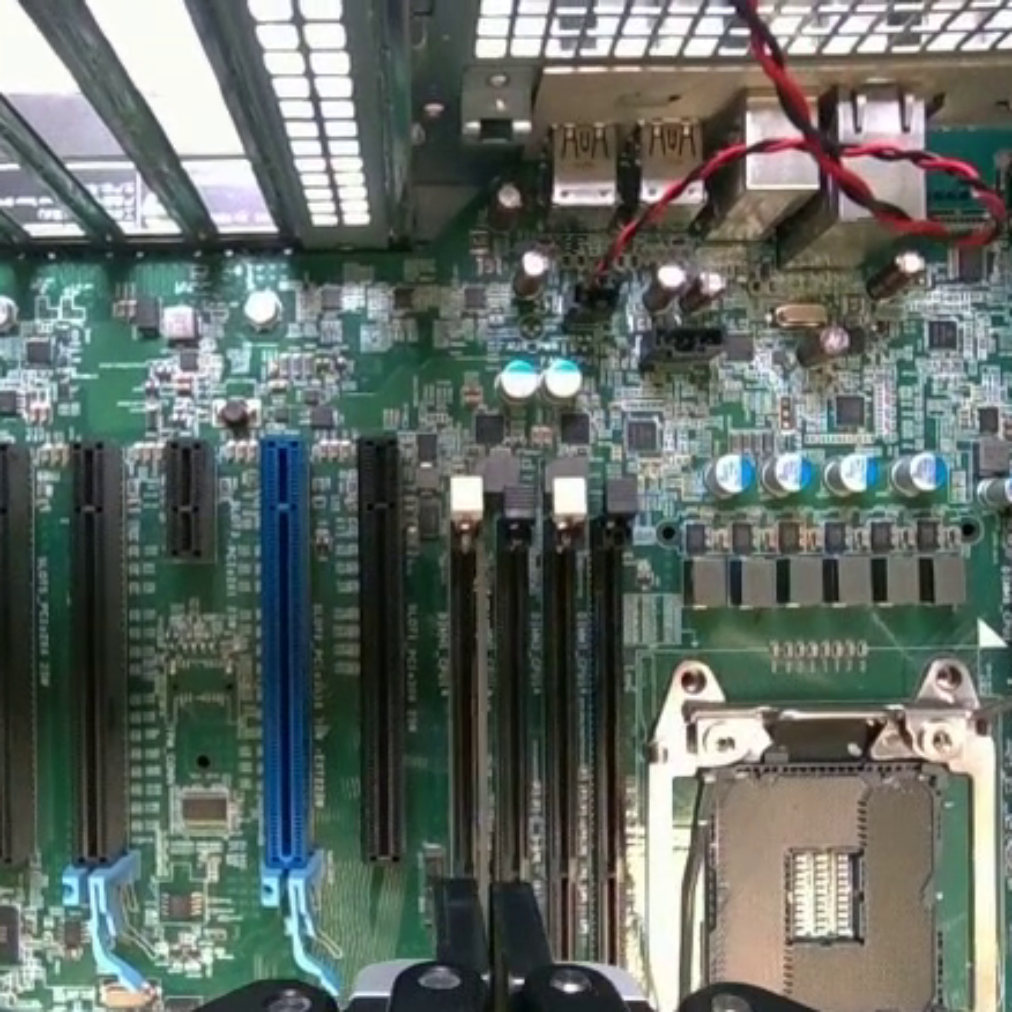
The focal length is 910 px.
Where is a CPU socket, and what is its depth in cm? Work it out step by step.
Position in the image: (821, 869)
Opposite edges: (645, 866), (996, 866)
Span in the image = 996 - 645 = 351 px
Real span: about 7.8 cm
Depth = focal length * real span / span in the image = 910 * 7.8 / 351 = 20.2 cm
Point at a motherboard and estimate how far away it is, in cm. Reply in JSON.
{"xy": [204, 765], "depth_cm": 20.0}
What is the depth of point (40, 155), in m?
0.16
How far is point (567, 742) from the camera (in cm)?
19.7
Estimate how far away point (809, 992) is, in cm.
19.8
